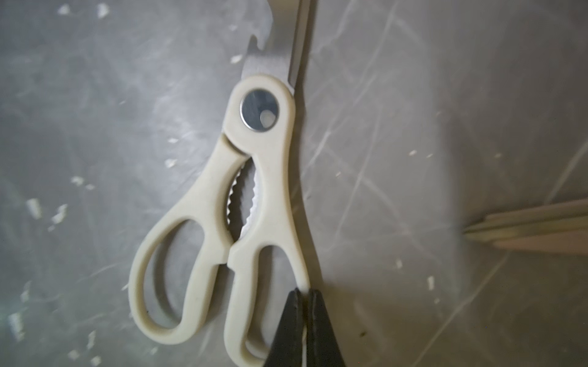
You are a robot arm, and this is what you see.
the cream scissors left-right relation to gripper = left
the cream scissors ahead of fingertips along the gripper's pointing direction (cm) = 3
